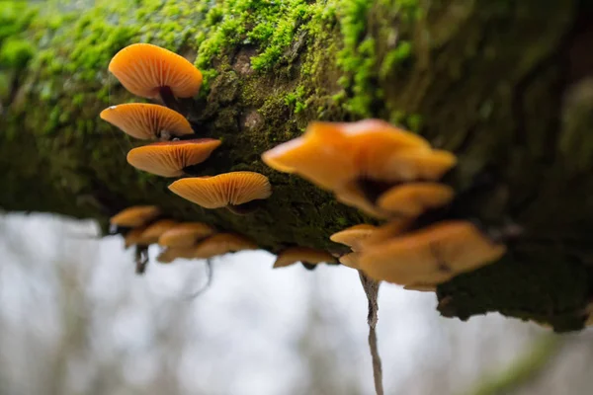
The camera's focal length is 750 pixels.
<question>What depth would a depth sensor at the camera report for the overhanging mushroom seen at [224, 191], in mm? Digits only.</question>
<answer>227</answer>
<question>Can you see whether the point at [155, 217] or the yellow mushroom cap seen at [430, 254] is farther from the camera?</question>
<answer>point at [155, 217]</answer>
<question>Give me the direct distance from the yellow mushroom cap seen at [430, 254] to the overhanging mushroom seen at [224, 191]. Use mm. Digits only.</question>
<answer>79</answer>
